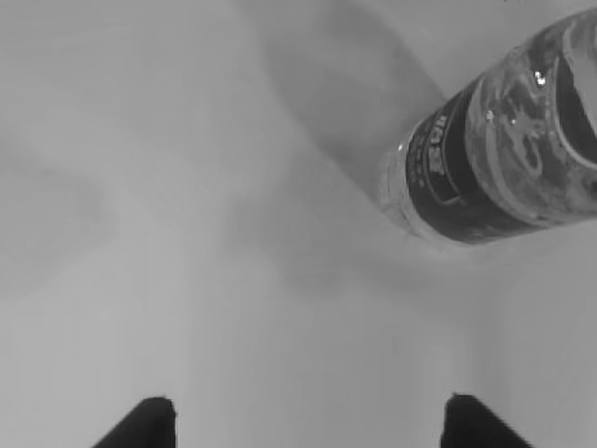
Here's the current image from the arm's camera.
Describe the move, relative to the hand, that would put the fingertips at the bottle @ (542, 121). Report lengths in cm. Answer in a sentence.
It's 6.4 cm to the right, 4.9 cm up and 7.8 cm forward.

